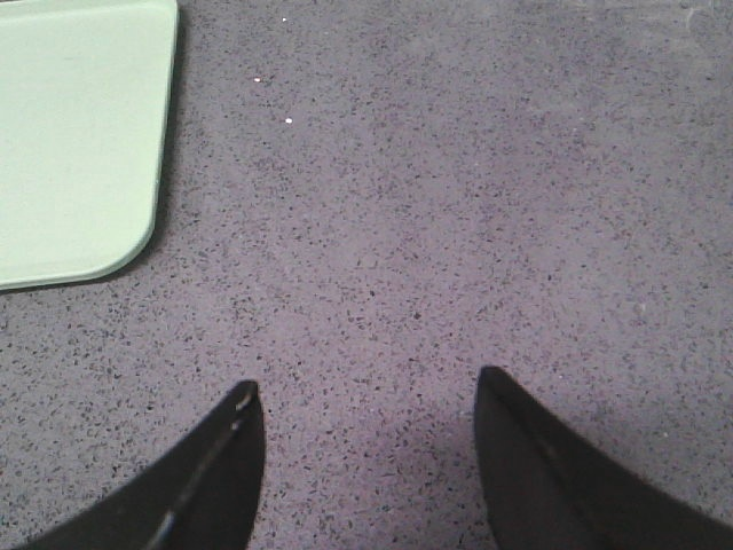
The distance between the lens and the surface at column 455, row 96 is 37.7 centimeters.
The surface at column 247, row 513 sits 9.7 centimeters from the camera.
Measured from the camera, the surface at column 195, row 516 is 7.2 centimeters away.
